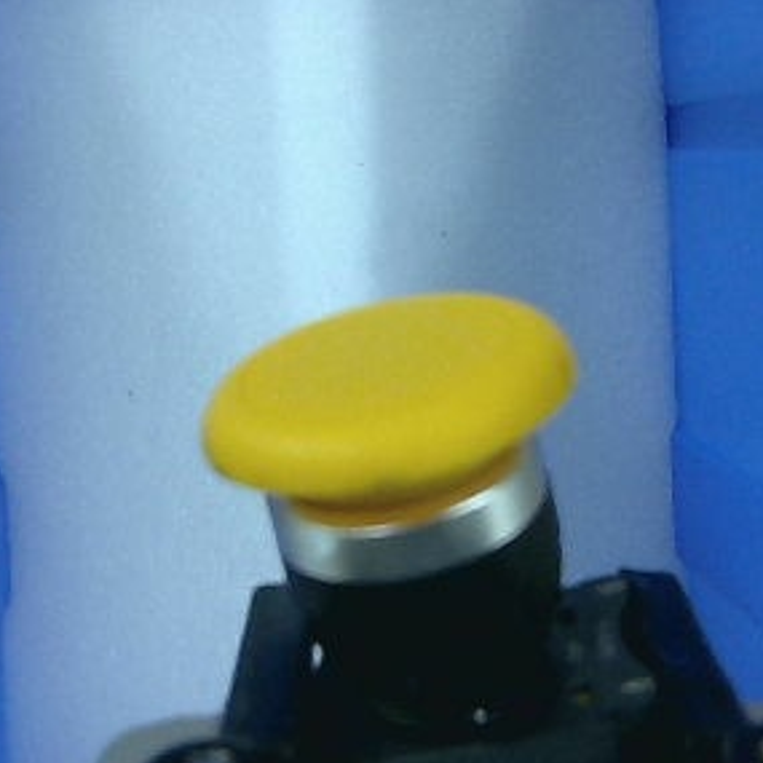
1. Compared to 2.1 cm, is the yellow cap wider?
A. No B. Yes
B.
